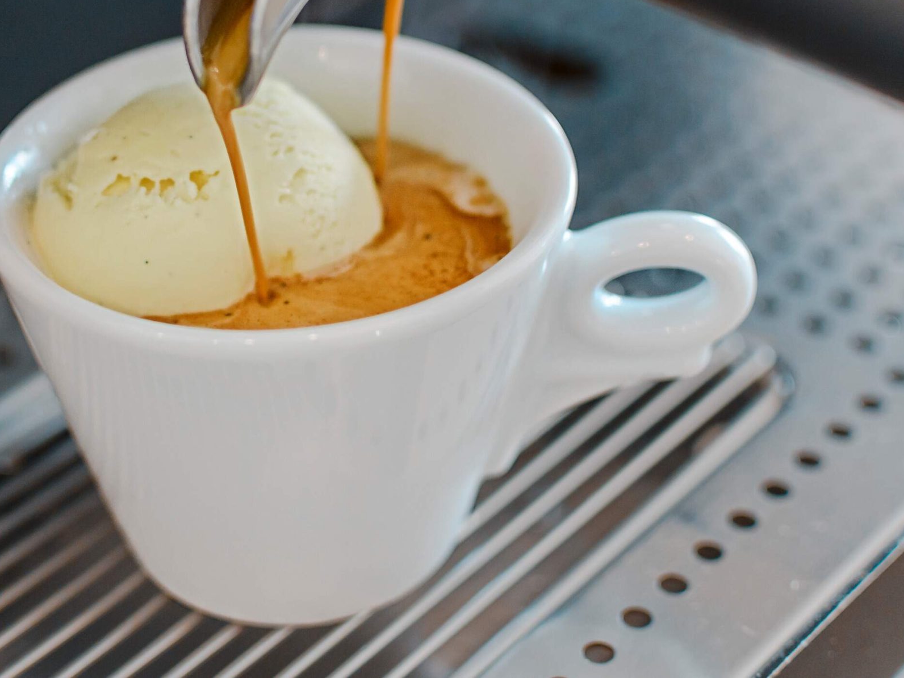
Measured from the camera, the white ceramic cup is 33.4 cm away.
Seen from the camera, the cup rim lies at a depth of 32.5 cm.
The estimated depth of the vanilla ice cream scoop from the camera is 35.0 cm.
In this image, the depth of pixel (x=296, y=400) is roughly 33.3 cm.
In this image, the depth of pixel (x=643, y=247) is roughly 35.9 cm.
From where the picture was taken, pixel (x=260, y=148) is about 35.7 cm away.
